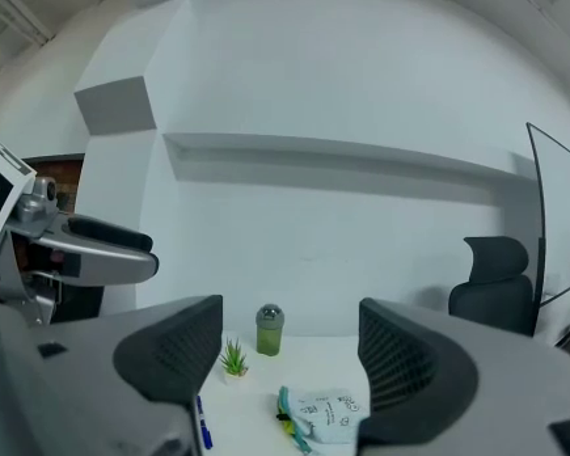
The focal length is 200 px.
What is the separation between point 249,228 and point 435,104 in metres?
0.984

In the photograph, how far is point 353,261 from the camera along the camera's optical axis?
78.8 cm

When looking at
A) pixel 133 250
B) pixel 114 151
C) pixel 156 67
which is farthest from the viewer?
pixel 114 151

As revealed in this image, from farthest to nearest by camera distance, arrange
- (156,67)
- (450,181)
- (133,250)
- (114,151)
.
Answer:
(450,181) → (114,151) → (156,67) → (133,250)

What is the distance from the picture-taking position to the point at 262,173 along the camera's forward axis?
0.789m

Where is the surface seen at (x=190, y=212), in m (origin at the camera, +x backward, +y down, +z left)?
(-0.791, -0.057, 0.397)

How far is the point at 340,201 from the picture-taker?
788 mm

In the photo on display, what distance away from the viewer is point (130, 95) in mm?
501

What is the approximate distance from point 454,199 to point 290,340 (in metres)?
0.978

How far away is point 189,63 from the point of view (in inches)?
25.02

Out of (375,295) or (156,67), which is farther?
(375,295)

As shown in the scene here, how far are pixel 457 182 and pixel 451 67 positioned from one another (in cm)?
63.7

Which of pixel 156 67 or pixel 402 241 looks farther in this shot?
pixel 402 241

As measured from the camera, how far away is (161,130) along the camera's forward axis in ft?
2.055

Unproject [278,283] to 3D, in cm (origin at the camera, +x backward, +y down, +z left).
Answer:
(-78.8, 22.3, 2.7)

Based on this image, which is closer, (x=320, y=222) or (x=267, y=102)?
(x=267, y=102)

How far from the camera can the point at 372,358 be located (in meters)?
0.075

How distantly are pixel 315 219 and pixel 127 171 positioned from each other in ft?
2.442

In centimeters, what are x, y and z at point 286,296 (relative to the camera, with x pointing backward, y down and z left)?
(-78.8, 27.8, -0.4)

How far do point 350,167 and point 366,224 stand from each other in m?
0.254

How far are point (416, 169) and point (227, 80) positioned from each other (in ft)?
2.995

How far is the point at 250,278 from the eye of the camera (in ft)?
2.588

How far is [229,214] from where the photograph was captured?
79.0cm
